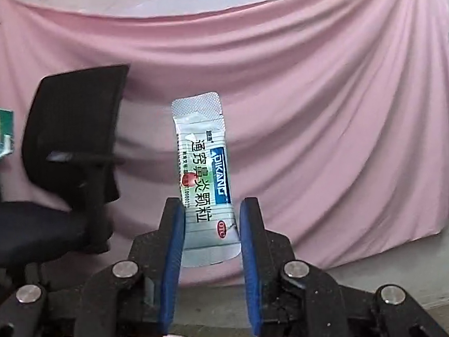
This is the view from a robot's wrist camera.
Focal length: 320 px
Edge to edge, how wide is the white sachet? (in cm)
2.1 centimeters
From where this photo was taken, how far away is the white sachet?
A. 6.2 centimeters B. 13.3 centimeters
B
